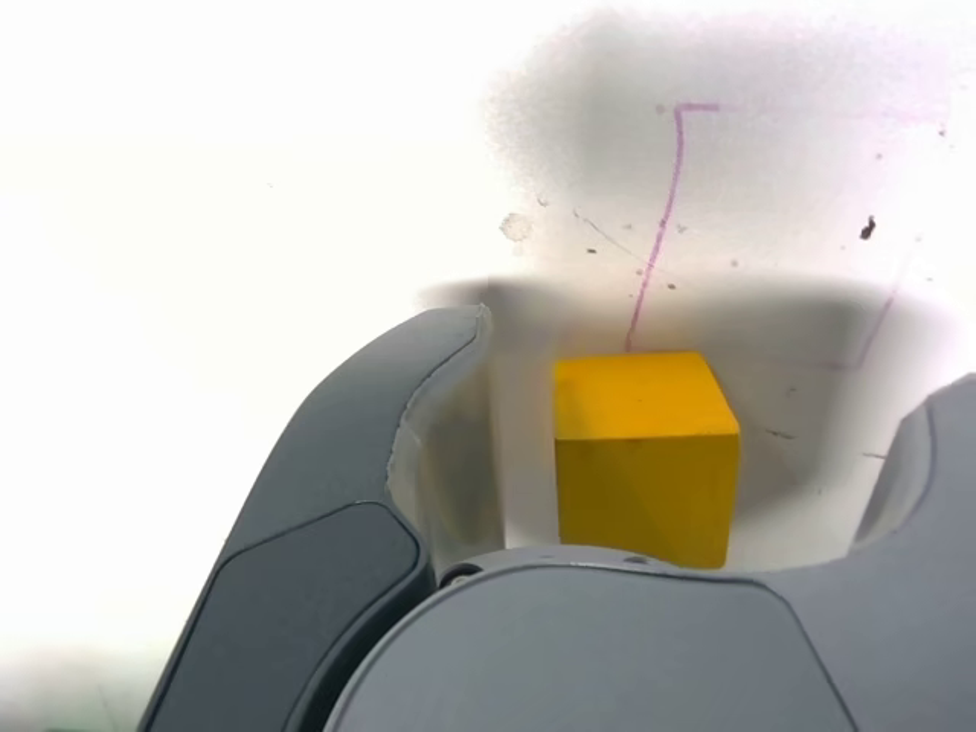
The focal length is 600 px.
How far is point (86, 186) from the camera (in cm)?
15.4
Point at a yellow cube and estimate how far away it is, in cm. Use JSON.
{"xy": [642, 473], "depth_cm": 13.0}
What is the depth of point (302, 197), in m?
0.151
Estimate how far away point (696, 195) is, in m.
0.143
